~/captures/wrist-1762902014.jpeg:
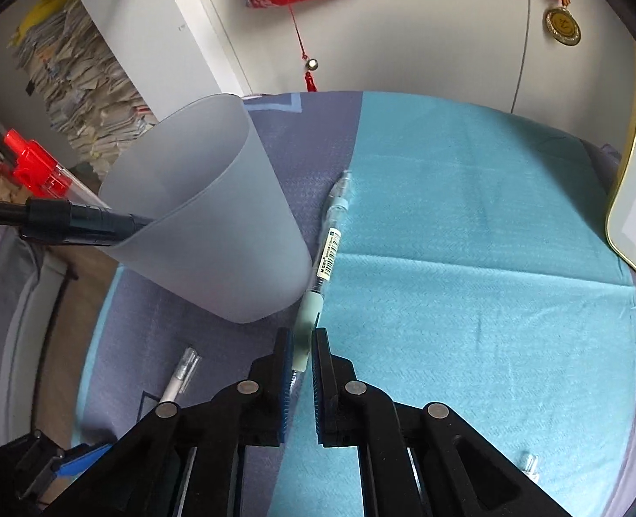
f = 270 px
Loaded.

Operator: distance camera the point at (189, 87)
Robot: ~41.9 cm
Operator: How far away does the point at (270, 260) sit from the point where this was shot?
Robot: ~10.4 cm
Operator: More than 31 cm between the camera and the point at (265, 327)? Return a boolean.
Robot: false
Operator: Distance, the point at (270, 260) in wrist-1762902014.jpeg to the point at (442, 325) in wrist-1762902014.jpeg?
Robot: ~9.1 cm
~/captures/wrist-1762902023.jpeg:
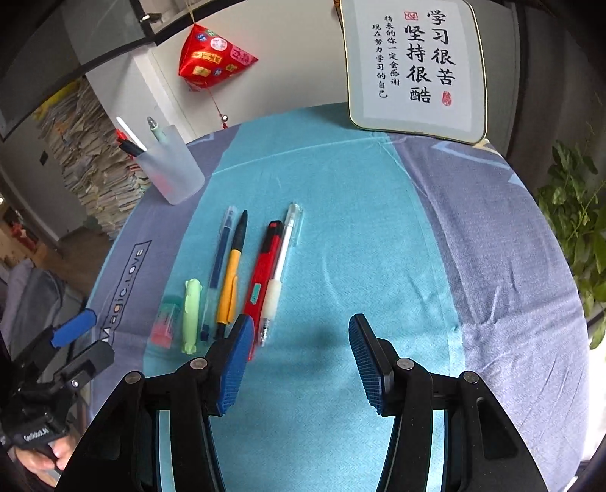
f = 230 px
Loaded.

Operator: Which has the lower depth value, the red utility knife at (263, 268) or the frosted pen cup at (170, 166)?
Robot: the red utility knife
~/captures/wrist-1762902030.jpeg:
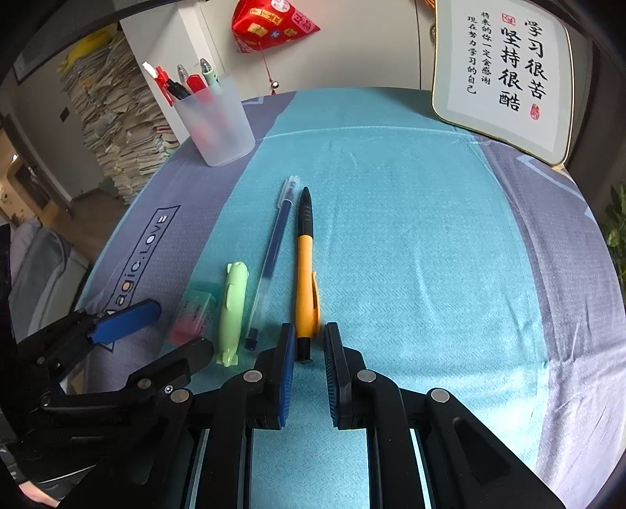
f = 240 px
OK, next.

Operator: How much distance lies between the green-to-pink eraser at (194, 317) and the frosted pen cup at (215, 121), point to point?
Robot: ~19.7 cm
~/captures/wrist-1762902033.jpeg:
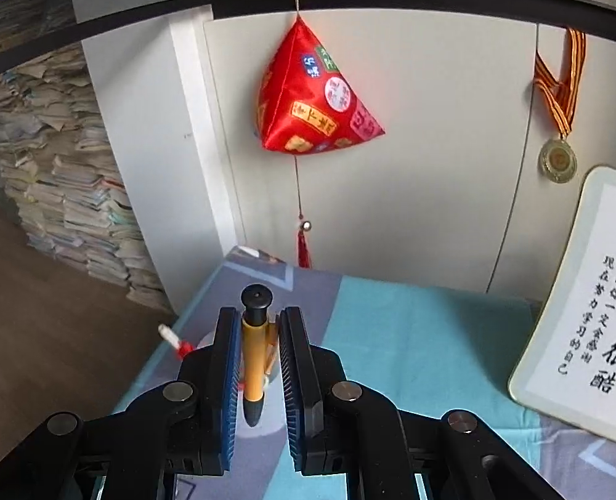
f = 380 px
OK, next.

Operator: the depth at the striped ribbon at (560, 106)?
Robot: ~42.9 cm
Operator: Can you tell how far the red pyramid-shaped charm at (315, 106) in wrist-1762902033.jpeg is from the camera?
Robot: ~45.5 cm
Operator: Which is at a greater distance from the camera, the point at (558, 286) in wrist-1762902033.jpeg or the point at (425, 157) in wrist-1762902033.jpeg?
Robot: the point at (425, 157) in wrist-1762902033.jpeg
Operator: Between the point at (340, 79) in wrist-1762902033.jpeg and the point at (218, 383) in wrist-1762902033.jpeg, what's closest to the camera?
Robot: the point at (218, 383) in wrist-1762902033.jpeg
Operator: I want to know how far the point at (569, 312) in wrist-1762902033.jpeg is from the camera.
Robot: ~28.9 cm
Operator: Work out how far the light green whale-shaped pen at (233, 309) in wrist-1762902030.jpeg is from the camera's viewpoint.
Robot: ~13.5 cm
